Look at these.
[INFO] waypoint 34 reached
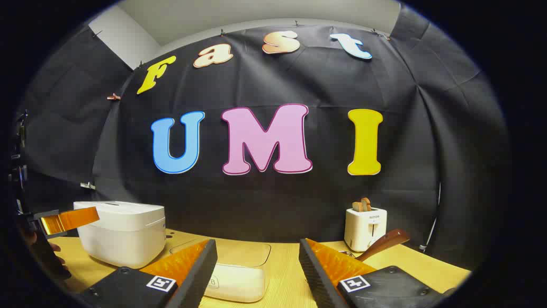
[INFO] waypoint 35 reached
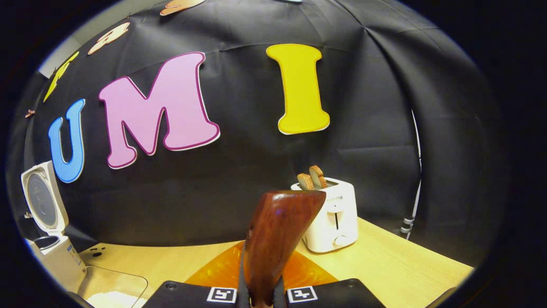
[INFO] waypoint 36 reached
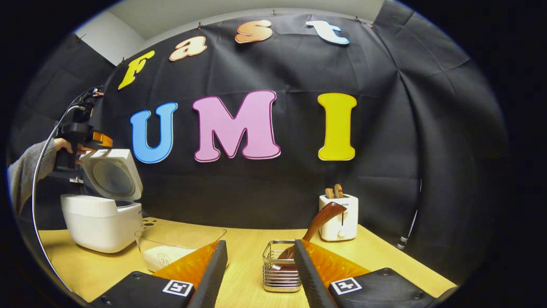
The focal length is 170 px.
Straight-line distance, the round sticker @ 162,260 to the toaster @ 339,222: 20.7 in.
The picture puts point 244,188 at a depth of 27.6 in.
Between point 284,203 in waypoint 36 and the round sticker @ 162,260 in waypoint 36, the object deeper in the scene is point 284,203 in waypoint 36.
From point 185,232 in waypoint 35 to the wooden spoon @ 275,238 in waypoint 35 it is 21.1 in.
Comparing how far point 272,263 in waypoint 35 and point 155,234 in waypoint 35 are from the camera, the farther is point 155,234 in waypoint 35.
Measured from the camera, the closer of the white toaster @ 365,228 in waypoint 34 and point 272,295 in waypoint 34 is point 272,295 in waypoint 34.
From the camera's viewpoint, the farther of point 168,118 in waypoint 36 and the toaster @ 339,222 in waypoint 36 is point 168,118 in waypoint 36.
